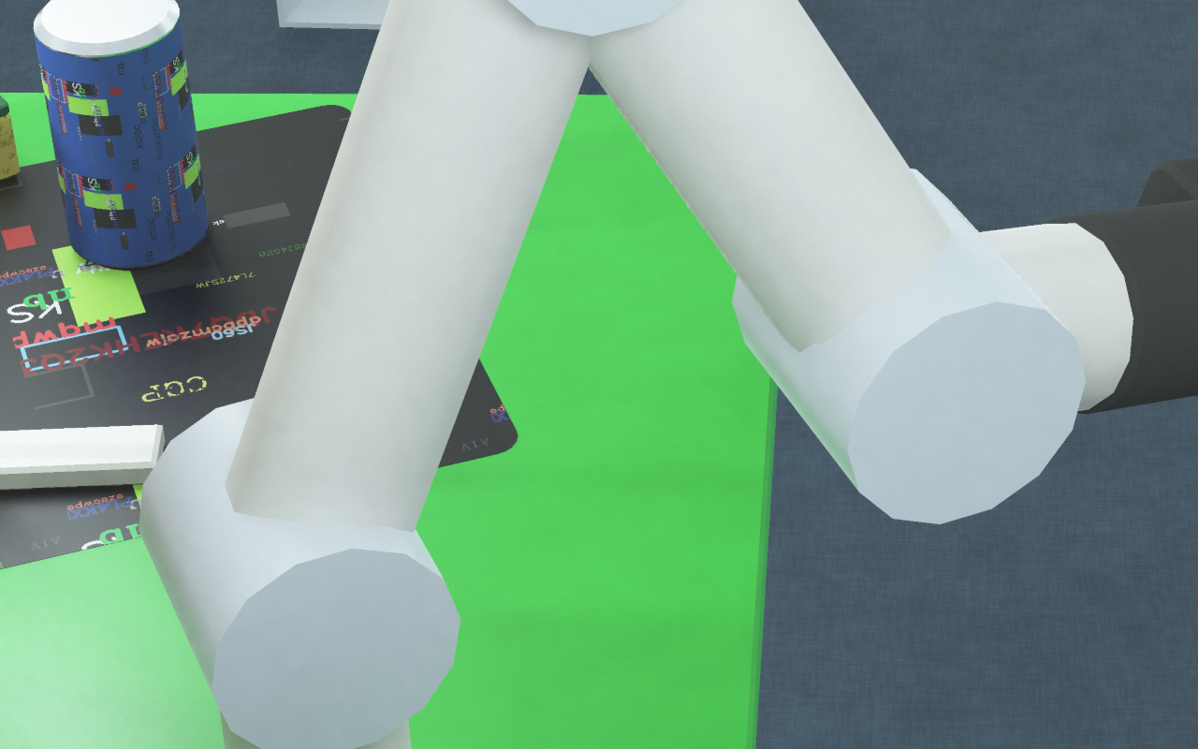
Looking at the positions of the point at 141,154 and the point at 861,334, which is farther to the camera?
the point at 141,154

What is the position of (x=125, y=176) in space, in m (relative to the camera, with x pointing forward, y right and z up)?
(1.457, -0.216, 0.090)

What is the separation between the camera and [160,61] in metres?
1.435

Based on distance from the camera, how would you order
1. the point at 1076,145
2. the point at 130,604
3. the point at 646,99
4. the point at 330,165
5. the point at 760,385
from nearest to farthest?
the point at 646,99
the point at 130,604
the point at 760,385
the point at 330,165
the point at 1076,145

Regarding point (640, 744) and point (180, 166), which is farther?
point (180, 166)

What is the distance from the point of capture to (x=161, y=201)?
1.471m

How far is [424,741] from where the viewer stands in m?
1.219

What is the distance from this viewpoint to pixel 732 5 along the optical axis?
3.098ft

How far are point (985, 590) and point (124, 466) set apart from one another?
4.511 ft

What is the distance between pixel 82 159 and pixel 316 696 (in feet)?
1.630

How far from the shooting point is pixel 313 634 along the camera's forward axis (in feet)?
3.315

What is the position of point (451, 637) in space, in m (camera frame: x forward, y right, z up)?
(1.033, -0.048, -0.085)

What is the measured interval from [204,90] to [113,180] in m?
1.891

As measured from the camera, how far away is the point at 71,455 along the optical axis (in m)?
1.357

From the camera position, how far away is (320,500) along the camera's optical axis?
1004 millimetres

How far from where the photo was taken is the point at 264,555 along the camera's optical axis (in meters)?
1.002

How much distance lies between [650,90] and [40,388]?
54.2 centimetres

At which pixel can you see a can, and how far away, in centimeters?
[123,129], 144.3 centimeters
